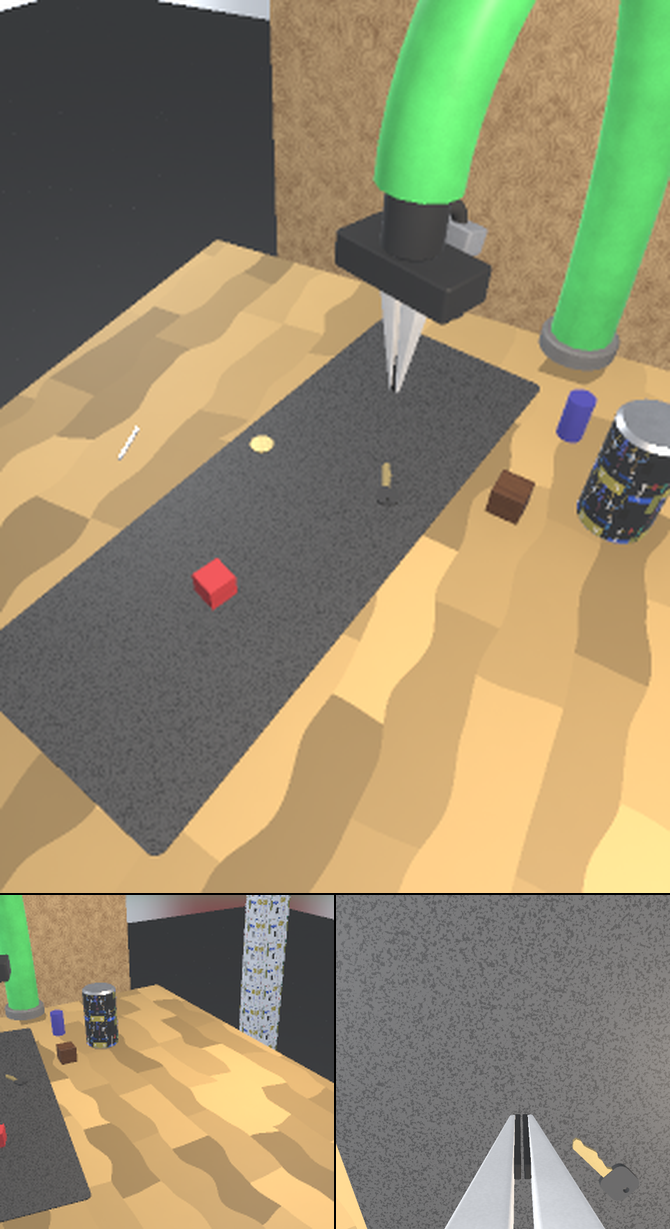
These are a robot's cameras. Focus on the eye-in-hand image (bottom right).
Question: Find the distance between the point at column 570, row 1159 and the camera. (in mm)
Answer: 205 mm

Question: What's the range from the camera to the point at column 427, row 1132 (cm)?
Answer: 20 cm

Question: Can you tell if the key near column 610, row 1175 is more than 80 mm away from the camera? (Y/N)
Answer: Y

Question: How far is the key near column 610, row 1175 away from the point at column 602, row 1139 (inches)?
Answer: 1 in

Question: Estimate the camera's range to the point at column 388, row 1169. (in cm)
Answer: 21 cm

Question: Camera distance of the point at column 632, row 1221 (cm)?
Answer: 21 cm

